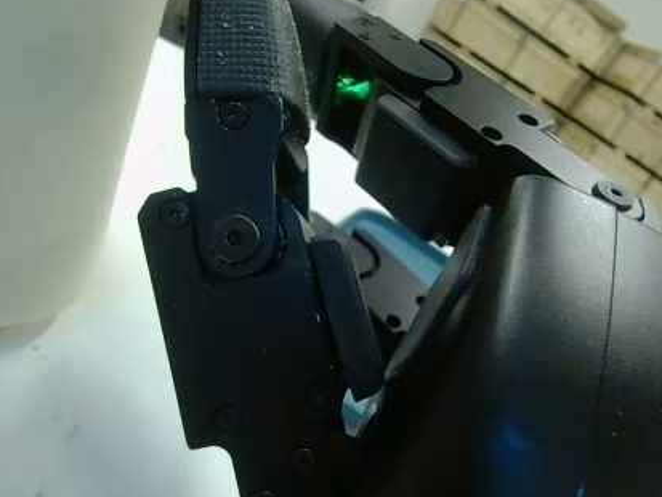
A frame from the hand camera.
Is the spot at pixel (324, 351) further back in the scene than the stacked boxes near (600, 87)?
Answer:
no
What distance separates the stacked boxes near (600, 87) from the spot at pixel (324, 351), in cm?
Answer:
317.8 cm
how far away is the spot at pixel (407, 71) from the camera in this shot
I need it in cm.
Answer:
10.3 cm
